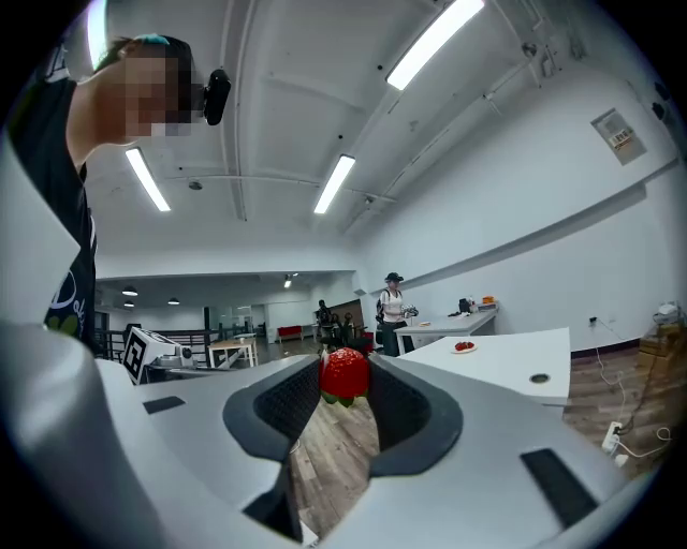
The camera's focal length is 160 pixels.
> What distance separates the spot at (199, 326) from the spot at (291, 181), in m?
6.47 metres
> Given the spot at (484, 238) and the spot at (400, 240), return the one closer to the camera.
the spot at (484, 238)
> distance camera the spot at (352, 313)
In m, please.
4.94 metres
> Not the pixel distance, the real one: how far is the spot at (400, 240) from the spot at (251, 219), in m?
3.29 metres
> Camera-wise, the spot at (199, 326) or the spot at (251, 219), which is closer?
the spot at (251, 219)
> i need the depth for the spot at (291, 181)
In m, please.
2.10 metres
